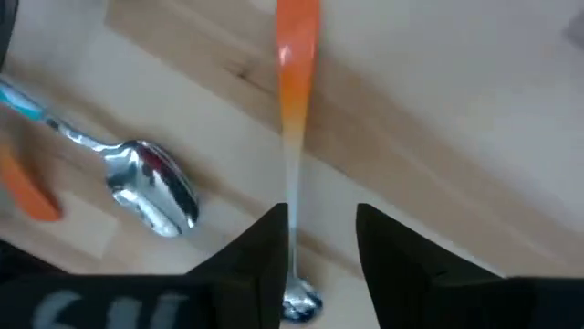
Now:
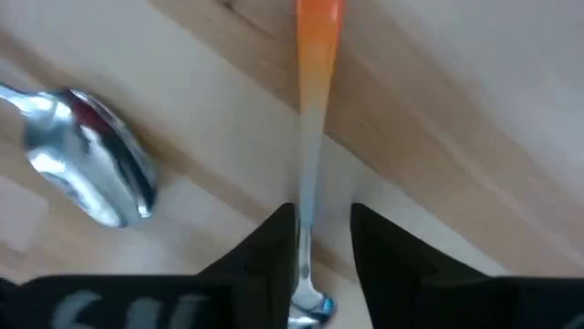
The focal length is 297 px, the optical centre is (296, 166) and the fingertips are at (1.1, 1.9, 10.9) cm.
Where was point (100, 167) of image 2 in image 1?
[161, 194]
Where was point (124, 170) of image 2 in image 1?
[177, 195]
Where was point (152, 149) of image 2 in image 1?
[196, 179]
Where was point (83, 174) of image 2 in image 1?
[149, 199]
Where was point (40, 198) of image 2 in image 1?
[115, 219]
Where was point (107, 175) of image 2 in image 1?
[166, 200]
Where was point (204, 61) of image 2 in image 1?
[229, 115]
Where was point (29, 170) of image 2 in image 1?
[109, 198]
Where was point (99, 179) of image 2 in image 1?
[160, 203]
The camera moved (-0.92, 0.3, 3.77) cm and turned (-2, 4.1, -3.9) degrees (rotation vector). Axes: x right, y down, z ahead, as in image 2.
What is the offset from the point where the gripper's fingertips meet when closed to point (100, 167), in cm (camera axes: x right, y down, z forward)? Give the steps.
In image 1: (161, 194)
Lens distortion: small
Corrected for the turn = (161, 194) rotated by (2, -4.1, 3.9) degrees = (133, 174)
Shift in x = 133 - 100 = 33 px
Pixels from centre = 133 - 296 = -163 px
Depth = (focal length * move right - pixels from centre * move ahead) / shift = (297 * (-0.92) - (-163) * 3.77) / 33 = (-273.24 - (-614.51)) / 33 = 341.27 / 33 = 10.3 cm
Right of the camera = (x - centre x) * depth / focal length = (100 - 296) * 10.3 / 297 = -6.8 cm
Down from the camera = (y - centre y) * depth / focal length = (167 - 166) * 10.3 / 297 = 0.0 cm
Offset = (right, down, depth) - fingertips = (-6.8, 0.0, 10.3) - (1.1, 1.9, 10.9) = (-7.9, -1.9, -0.6) cm
Between the fingers? no
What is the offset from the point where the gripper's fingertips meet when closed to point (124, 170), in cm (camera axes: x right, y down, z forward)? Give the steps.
In image 1: (177, 195)
Lens distortion: small
Corrected for the turn = (177, 195) rotated by (2, -4.1, 3.9) degrees = (150, 176)
Shift in x = 150 - 124 = 26 px
Pixels from centre = 150 - 296 = -146 px
Depth = (focal length * move right - pixels from centre * move ahead) / shift = (297 * (-0.92) - (-146) * 3.77) / 26 = (-273.24 - (-550.42)) / 26 = 277.18 / 26 = 10.7 cm
Right of the camera = (x - centre x) * depth / focal length = (124 - 296) * 10.7 / 297 = -6.2 cm
Down from the camera = (y - centre y) * depth / focal length = (170 - 166) * 10.7 / 297 = 0.1 cm
Offset = (right, down, depth) - fingertips = (-6.2, 0.1, 10.7) - (1.1, 1.9, 10.9) = (-7.3, -1.8, -0.2) cm
Between the fingers? no
